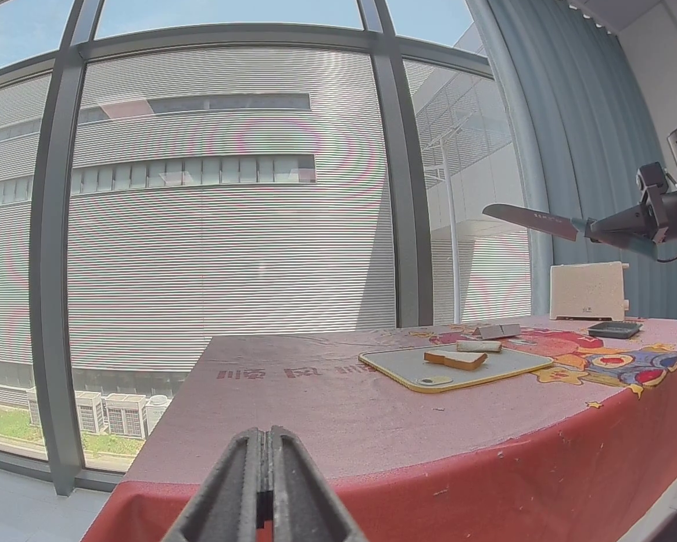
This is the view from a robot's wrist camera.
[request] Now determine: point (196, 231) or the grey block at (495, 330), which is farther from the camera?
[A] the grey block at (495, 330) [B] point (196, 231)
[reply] [B]
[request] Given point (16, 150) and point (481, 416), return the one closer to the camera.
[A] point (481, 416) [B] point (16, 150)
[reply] [A]
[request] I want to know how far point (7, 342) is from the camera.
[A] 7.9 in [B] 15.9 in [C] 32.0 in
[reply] [C]
